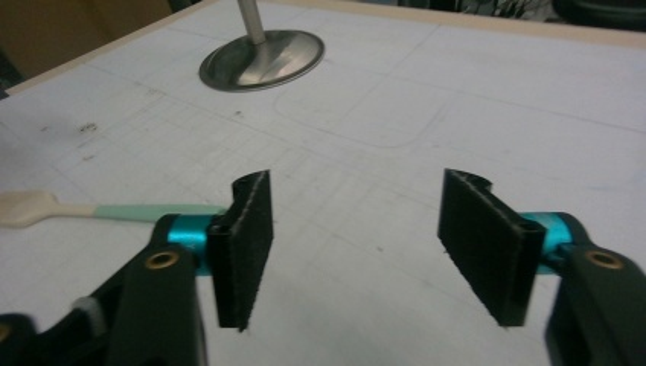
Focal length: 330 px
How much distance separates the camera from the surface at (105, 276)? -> 201 millimetres
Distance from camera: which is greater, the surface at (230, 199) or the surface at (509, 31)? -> The surface at (509, 31)
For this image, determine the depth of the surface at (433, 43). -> 357 millimetres
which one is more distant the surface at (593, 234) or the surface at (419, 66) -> The surface at (419, 66)
